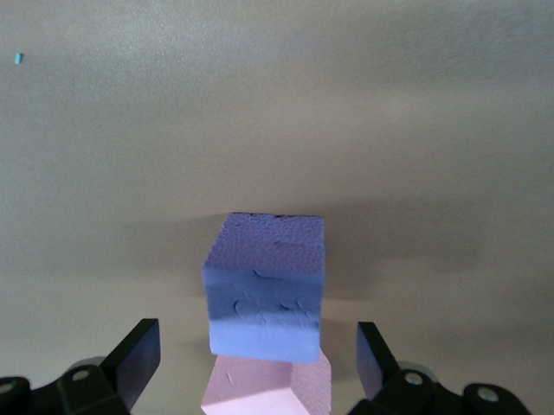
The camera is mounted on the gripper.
breadth of the bluish-purple cube: 5.6 cm
true distance the bluish-purple cube at pixel (264,265) to the pale pink block at pixel (245,386): 9.6 cm
the pale pink block distance from lens: 20.6 cm
the bluish-purple cube longest dimension: 8.0 cm
